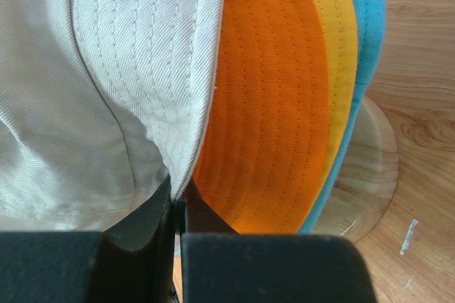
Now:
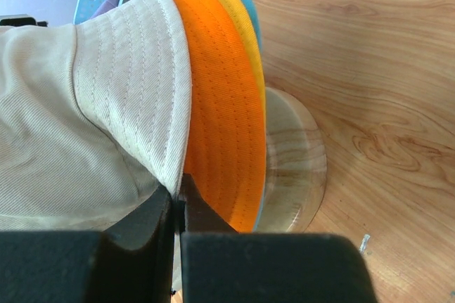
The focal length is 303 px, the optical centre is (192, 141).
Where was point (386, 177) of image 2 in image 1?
[436, 161]
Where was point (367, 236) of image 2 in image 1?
[415, 221]
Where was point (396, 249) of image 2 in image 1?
[447, 232]
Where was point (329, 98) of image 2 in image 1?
[378, 92]
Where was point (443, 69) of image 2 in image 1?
out of view
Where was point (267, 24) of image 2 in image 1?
hidden
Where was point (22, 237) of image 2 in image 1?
on the gripper
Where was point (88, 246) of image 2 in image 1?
on the gripper
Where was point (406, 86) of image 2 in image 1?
out of view
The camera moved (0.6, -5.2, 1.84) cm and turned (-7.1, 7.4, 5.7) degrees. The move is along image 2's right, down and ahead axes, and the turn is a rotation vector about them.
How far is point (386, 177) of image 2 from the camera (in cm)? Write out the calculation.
In image 1: (436, 161)
Lens distortion: small
Corrected for the turn = (436, 161) rotated by (7.1, -7.4, -5.7) degrees = (377, 103)
Parallax in y = 103 − 177 = -74 px
Pixels from centre = 103 − 141 = -38 px
Depth = (focal length × move down − pixels from centre × move ahead) ÷ parallax = (303 × (-5.2) − (-38) × 1.84) ÷ (-74) = (-1575.6 − (-69.92)) ÷ (-74) = -1505.68 ÷ (-74) = 20.3 cm
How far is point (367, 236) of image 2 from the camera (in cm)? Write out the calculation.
In image 1: (415, 221)
Lens distortion: small
Corrected for the turn = (415, 221) rotated by (7.1, -7.4, -5.7) degrees = (360, 159)
Parallax in y = 159 − 236 = -77 px
Pixels from centre = 159 − 141 = 18 px
Depth = (focal length × move down − pixels from centre × move ahead) ÷ parallax = (303 × (-5.2) − 18 × 1.84) ÷ (-77) = (-1575.6 − 33.12) ÷ (-77) = -1608.72 ÷ (-77) = 20.9 cm
